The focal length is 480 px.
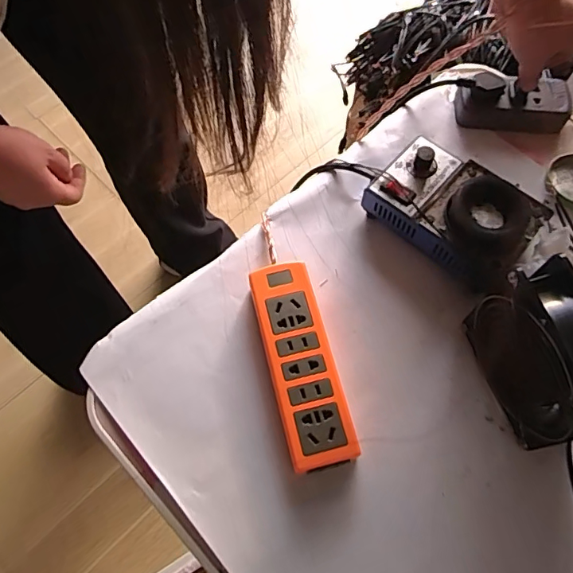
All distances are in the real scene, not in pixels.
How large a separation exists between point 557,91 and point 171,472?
1.818 ft

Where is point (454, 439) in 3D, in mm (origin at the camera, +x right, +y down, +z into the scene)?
(141, 129, 406)

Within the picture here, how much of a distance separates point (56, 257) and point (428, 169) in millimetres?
468

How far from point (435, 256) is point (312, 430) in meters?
0.203

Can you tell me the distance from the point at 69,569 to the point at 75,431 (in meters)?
0.222

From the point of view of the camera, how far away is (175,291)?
1.521ft

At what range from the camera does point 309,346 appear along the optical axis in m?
0.410

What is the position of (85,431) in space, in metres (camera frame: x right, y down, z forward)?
(-0.372, 0.269, 0.891)

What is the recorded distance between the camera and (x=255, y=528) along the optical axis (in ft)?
1.231

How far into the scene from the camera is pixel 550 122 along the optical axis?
52.8cm

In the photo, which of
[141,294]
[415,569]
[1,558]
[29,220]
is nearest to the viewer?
[415,569]

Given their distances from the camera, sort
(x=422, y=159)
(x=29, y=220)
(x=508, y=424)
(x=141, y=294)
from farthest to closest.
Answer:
(x=141, y=294) > (x=29, y=220) > (x=422, y=159) > (x=508, y=424)

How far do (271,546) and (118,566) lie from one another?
590 mm

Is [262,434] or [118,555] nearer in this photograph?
[262,434]

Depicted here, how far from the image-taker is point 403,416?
0.411m

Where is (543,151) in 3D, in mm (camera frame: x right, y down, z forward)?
(289, -152, 542)

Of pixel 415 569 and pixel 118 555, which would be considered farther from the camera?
pixel 118 555

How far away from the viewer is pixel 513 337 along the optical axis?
0.359m

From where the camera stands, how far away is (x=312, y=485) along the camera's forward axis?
38.9 cm

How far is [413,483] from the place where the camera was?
0.390m

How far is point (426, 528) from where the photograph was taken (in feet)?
1.237

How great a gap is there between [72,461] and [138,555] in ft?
0.659

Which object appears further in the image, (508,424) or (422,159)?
(422,159)
